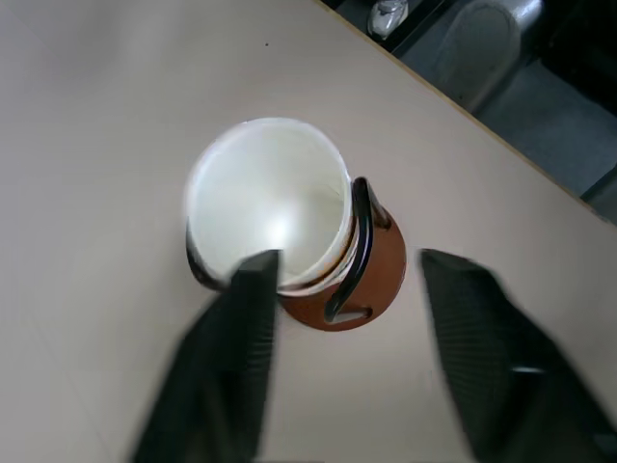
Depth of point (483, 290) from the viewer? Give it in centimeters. Maybe 7.5 cm.
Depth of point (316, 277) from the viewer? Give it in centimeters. Maybe 17.0 cm.
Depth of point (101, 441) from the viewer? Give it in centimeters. Maybe 31.1 cm.
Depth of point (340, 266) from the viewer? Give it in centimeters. Maybe 17.2 cm.
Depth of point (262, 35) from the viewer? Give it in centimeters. Maybe 33.2 cm.
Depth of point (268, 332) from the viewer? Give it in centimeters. Maybe 8.3 cm.
